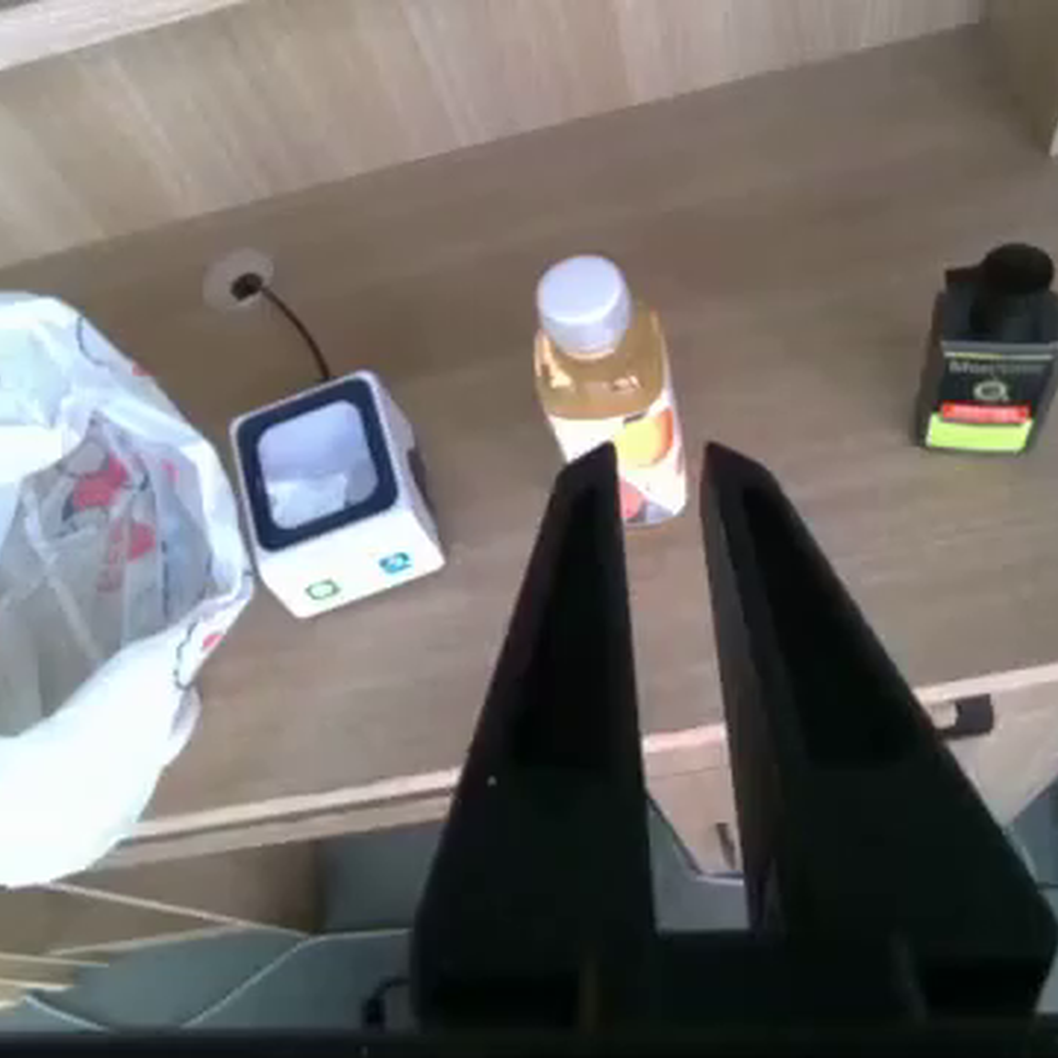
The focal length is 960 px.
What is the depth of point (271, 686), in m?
0.564
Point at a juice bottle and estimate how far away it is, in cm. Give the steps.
Pixel: (603, 371)
Opposite edges: (541, 402), (671, 380)
Apparent span = √((671 − 541)² + (402 − 380)²) = 132 px
Physical span ≈ 6.4 cm
Distance from the camera = focal length × physical span / apparent span = 960 × 6.4 / 132 = 46.5 cm
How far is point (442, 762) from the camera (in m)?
0.523
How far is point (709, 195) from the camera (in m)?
0.704
